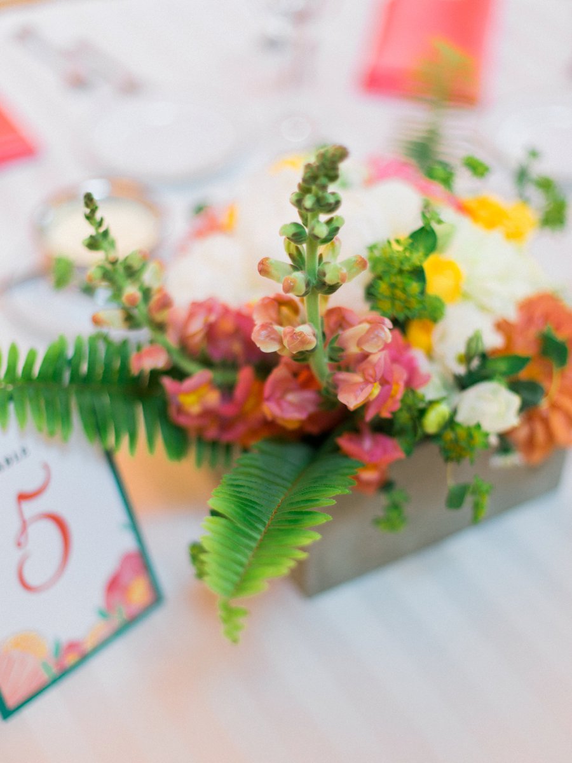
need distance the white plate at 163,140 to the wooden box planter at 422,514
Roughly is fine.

71 cm.

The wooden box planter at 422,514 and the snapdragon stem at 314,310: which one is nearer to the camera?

The snapdragon stem.

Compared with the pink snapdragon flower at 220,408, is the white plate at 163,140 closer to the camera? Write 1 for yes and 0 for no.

0

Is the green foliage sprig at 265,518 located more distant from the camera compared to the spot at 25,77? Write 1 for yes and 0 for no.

0

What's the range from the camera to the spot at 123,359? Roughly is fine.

89 cm.

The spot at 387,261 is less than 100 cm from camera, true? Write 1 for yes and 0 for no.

1

